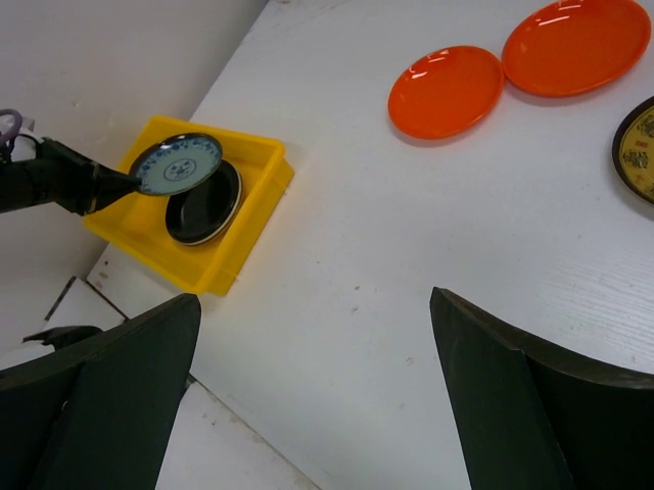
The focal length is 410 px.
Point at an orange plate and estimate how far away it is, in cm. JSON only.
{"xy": [451, 87], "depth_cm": 53.5}
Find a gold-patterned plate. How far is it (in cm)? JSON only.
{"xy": [635, 137], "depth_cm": 40.1}
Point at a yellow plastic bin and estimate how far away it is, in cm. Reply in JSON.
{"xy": [133, 224], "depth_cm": 75.5}
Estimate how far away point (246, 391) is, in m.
0.500
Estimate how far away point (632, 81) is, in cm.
43.2
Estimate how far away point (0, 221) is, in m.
0.655
